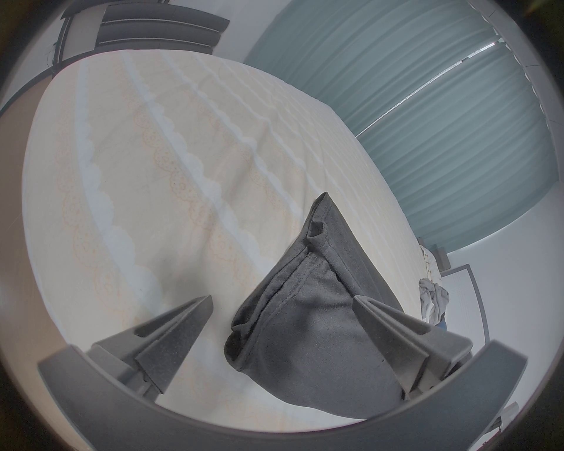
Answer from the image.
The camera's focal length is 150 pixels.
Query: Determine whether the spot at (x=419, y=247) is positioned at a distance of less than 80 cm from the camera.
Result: No.
